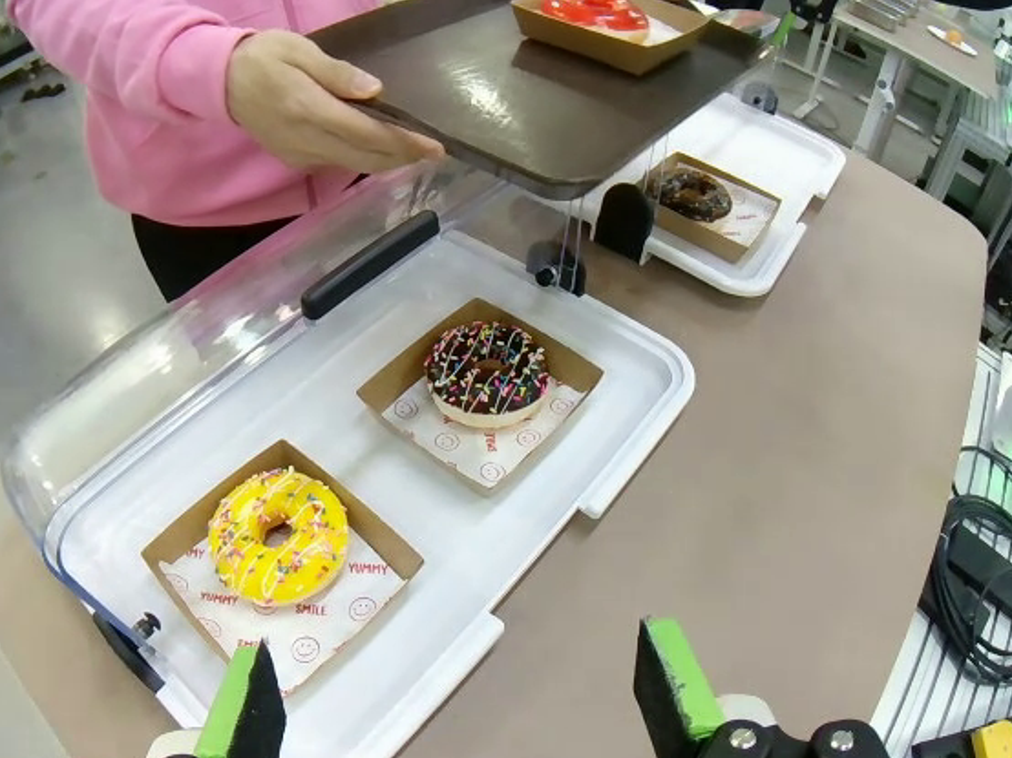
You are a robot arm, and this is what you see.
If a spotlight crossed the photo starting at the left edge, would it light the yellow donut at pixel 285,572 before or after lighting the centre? before
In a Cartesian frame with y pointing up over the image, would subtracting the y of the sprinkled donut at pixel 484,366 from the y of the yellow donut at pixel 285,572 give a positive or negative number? negative
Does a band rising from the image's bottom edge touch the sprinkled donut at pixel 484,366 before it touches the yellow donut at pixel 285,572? no
